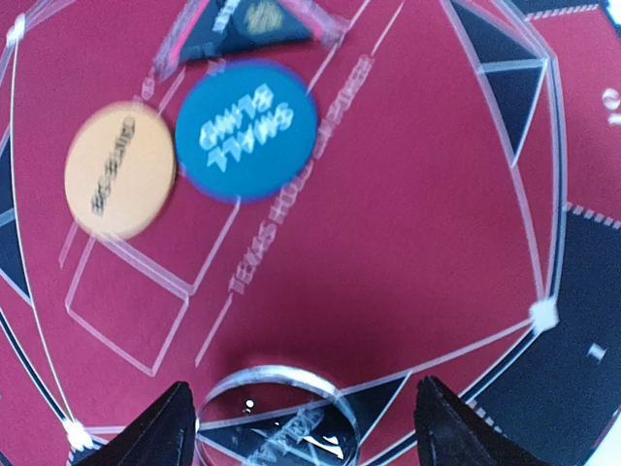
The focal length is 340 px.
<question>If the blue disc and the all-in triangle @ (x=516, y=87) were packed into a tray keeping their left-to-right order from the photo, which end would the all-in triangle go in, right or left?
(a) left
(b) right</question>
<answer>b</answer>
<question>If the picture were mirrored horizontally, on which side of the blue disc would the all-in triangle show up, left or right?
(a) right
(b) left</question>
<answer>b</answer>
